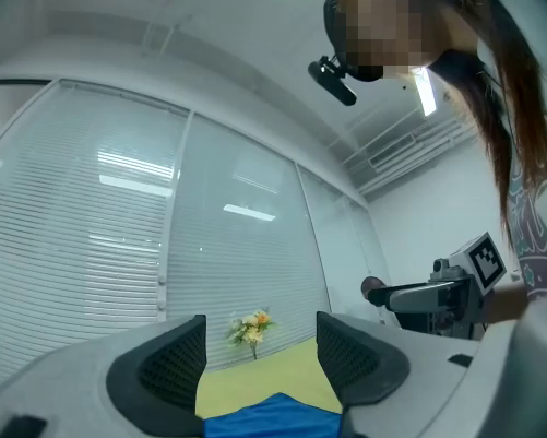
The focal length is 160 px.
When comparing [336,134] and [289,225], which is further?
[336,134]

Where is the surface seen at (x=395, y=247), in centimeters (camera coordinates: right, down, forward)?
(215.4, 45.9, 254.4)

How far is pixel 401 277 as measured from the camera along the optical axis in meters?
2.316

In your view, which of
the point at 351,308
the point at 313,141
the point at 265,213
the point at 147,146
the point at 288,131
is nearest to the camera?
the point at 147,146

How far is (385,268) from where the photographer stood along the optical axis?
96.86 inches

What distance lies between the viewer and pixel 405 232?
2479 mm

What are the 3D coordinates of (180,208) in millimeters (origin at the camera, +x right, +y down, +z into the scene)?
(-436, -58, 710)

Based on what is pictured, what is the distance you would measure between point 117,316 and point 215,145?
3.617ft

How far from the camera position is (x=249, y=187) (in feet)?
3.575

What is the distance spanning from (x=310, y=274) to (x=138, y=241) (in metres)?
1.034

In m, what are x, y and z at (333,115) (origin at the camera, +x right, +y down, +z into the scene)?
(0.915, -1.565, 2.244)

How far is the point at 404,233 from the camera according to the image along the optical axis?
249.1cm

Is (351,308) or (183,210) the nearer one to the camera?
(183,210)

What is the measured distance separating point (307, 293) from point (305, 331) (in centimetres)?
24.2

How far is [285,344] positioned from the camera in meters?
0.735

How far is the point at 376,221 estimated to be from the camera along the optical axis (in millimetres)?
2947

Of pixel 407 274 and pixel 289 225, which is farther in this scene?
pixel 407 274

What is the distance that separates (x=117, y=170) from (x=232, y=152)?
0.752 meters

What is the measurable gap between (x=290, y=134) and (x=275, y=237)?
1565 millimetres

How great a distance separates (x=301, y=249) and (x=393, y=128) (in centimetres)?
290.9

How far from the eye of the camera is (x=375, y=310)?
5.216ft

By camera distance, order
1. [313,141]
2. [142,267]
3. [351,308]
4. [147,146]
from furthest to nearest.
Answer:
[313,141] → [351,308] → [147,146] → [142,267]

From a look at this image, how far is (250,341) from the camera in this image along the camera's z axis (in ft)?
1.855
